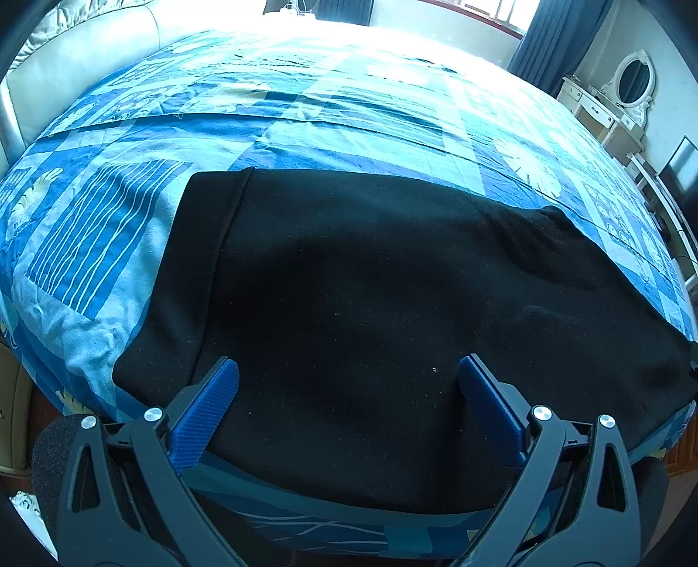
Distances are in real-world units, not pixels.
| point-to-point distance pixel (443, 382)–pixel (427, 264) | 0.06 m. |
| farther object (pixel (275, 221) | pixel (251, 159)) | Pixel (251, 159). |
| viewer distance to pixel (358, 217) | 0.14 m. |
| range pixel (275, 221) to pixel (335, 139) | 0.14 m. |
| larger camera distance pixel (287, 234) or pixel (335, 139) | Pixel (335, 139). |
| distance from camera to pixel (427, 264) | 0.13 m. |
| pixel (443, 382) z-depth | 0.11 m. |
